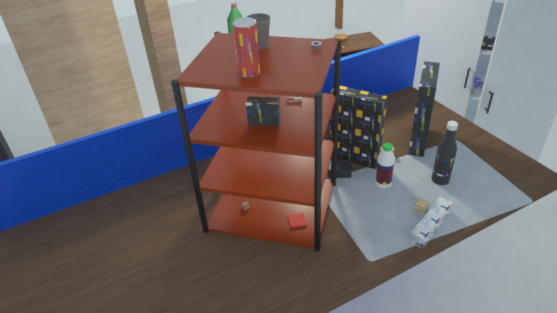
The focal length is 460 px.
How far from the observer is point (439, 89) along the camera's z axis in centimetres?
253.8

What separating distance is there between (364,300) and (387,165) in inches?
35.96

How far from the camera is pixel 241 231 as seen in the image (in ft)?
4.63

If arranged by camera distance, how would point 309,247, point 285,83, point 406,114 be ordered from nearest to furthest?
point 285,83 < point 309,247 < point 406,114

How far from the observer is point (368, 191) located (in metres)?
1.54

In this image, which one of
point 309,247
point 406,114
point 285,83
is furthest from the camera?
point 406,114

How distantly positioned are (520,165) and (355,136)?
0.59 metres

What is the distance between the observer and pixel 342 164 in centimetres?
160.2

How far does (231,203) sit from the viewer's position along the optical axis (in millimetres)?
1512

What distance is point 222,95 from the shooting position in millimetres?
1391

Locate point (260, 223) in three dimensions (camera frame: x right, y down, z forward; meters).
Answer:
(-0.057, 0.209, 1.435)

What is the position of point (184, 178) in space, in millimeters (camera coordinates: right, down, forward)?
(-337, 79, 1646)

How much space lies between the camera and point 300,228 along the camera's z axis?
140.8 cm

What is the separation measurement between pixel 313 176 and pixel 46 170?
2.757 feet

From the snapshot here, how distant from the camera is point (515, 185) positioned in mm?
1536

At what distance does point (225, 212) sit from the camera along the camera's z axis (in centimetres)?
147.9

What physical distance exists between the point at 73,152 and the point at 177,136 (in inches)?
13.45

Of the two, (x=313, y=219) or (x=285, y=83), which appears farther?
(x=313, y=219)

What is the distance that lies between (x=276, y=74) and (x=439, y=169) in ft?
2.34

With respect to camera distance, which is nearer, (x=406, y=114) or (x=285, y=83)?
(x=285, y=83)

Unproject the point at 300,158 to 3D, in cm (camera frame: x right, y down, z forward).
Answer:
(6.7, 0.7, 140.6)

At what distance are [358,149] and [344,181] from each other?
0.408 ft
